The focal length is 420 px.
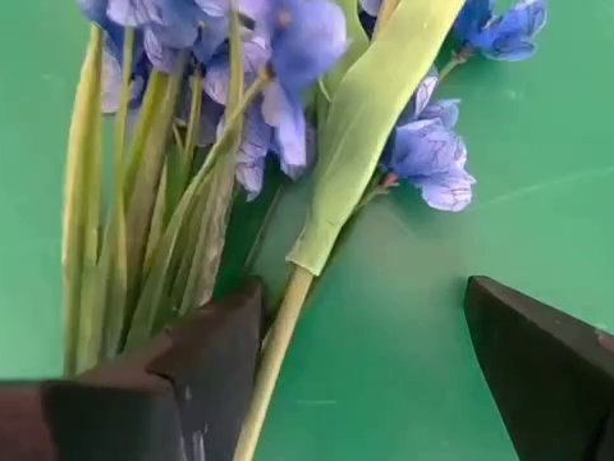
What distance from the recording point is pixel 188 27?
3.87 inches

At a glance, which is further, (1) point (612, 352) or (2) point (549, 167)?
(2) point (549, 167)

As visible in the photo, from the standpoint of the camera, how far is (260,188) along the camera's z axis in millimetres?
110

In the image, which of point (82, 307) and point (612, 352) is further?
point (82, 307)

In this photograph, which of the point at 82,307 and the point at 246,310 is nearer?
the point at 246,310

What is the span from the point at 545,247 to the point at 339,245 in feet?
0.196

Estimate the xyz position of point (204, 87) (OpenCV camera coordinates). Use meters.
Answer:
(-0.026, -0.036, 0.106)

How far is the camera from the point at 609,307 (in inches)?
4.43

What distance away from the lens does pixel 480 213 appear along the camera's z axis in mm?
118

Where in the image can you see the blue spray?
(276, 53)

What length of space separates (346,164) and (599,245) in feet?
0.259

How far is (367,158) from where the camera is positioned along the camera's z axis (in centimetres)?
10.3

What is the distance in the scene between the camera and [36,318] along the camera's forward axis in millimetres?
119

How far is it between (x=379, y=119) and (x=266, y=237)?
4.3cm

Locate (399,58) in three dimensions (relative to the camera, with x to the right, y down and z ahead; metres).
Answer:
(0.023, -0.043, 0.102)

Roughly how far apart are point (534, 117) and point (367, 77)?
57mm

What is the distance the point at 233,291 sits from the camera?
3.72 inches

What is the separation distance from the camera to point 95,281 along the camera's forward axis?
109 mm
